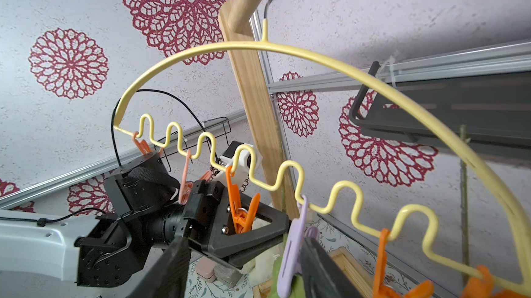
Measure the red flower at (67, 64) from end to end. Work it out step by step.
Actual size ≈ 16.6 cm
Edges: (51, 91), (86, 35)
Apparent size = √((86 - 51)² + (91 - 35)²) = 66 px
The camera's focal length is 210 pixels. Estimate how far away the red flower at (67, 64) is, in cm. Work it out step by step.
Distance from the camera = focal length × actual size / apparent size = 210 × 16.6 / 66 = 52.8 cm
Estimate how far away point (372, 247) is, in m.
0.54
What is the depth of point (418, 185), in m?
0.41
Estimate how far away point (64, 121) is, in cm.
55.7
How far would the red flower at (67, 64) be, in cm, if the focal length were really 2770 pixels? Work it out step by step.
Distance from the camera = focal length × actual size / apparent size = 2770 × 16.6 / 66 = 696.7 cm
